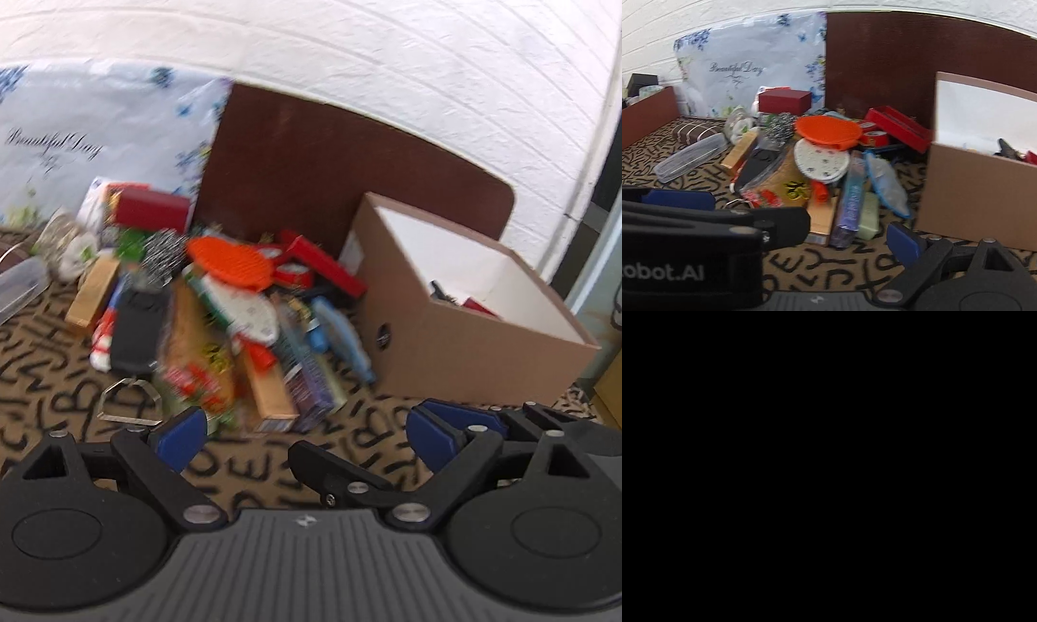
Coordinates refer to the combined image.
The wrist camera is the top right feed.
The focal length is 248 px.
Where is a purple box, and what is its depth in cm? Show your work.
Position in the image: (851, 201)
Edge pixels: (841, 198), (863, 203)
Span in pixels = √((863 − 841)² + (203 − 198)²) = 23 px
Real span ≈ 2.6 cm
Depth = focal length × real span ÷ span in pixels = 248 × 2.6 ÷ 23 = 28.0 cm
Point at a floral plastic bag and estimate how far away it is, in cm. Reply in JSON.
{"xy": [748, 68], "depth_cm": 54.3}
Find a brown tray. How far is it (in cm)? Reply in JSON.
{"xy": [642, 118], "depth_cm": 57.0}
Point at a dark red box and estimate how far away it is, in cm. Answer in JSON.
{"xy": [784, 100], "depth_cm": 40.2}
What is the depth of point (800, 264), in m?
0.247
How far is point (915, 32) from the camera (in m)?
0.371
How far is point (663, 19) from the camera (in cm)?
57.3
